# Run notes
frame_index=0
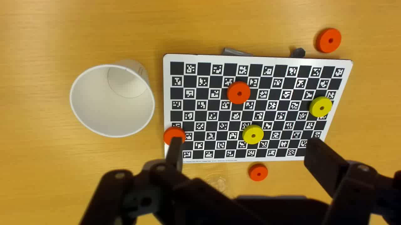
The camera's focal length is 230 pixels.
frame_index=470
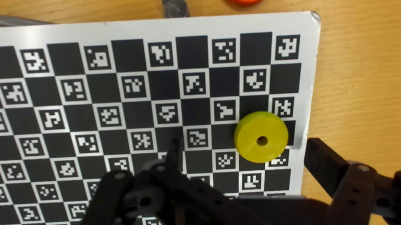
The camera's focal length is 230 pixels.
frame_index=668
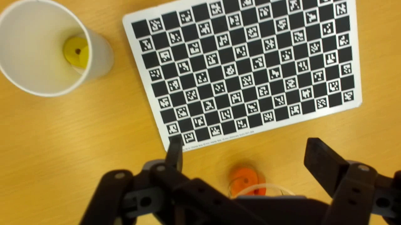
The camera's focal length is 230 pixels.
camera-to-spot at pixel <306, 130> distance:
351 millimetres
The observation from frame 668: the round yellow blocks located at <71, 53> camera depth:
297 millimetres
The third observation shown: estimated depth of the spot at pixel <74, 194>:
361 millimetres
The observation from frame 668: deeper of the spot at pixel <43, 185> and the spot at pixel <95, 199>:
the spot at pixel <43, 185>
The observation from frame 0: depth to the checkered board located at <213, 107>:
375 millimetres
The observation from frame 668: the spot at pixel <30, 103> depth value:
331 millimetres
